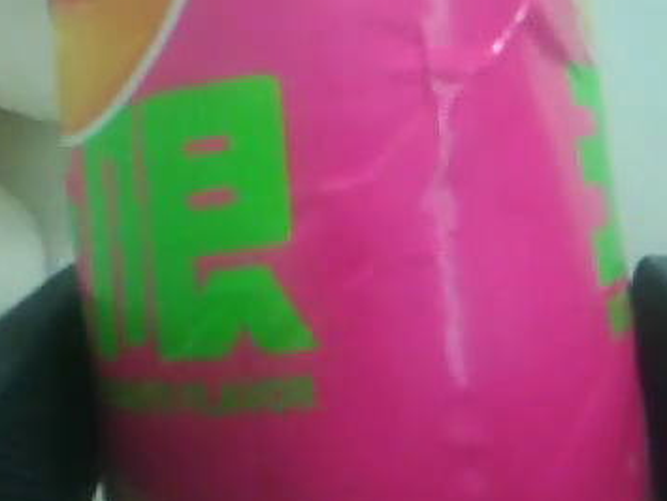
Measured from the camera, the closer of the point at 628,129 and the point at 357,149 is the point at 357,149.
From the viewpoint of this photo, the point at 464,16 is 8 cm away.
The range from the camera to the point at 228,110 is 8 cm.
The distance from the point at 628,129 to the point at 228,110 is 29 cm.
From where the picture was taken, the point at 515,371 is about 8 cm away.
The 3D distance between the point at 515,371 and the point at 357,149 comes to 2 cm.
